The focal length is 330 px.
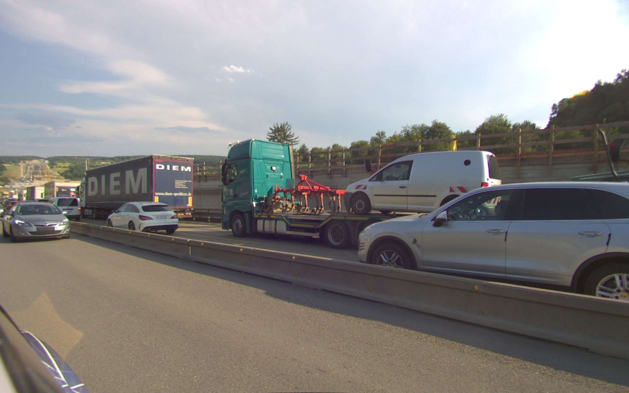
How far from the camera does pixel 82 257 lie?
8614mm

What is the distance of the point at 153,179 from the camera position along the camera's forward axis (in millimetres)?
18749

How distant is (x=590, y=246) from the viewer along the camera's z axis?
3.81m

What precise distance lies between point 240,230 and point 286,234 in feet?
8.26

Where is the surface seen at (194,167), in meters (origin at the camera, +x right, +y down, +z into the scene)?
(-7.26, -1.70, 20.58)

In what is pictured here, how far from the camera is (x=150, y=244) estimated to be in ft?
31.7

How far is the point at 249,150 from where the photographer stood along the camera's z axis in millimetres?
12464

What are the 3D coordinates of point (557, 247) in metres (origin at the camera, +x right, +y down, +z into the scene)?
(3.05, 0.62, 4.03)

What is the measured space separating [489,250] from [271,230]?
321 inches

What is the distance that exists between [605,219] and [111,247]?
12.1 meters

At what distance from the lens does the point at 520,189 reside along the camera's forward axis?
4.58 m

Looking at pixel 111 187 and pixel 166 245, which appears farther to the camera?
pixel 111 187

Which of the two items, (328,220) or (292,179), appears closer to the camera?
(328,220)

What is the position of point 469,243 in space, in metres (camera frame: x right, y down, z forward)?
(2.29, 0.67, 4.69)

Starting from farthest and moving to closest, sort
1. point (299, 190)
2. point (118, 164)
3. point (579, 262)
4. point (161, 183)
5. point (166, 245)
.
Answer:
1. point (118, 164)
2. point (161, 183)
3. point (299, 190)
4. point (166, 245)
5. point (579, 262)

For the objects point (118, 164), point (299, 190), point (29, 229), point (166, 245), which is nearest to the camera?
point (166, 245)

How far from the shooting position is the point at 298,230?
10.8 meters

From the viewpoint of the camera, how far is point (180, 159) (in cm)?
1997

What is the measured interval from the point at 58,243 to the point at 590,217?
15.0 metres

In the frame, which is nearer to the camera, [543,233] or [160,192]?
[543,233]

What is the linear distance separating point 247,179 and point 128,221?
215 inches

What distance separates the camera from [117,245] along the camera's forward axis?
36.1ft

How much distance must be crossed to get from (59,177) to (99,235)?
32.6 meters
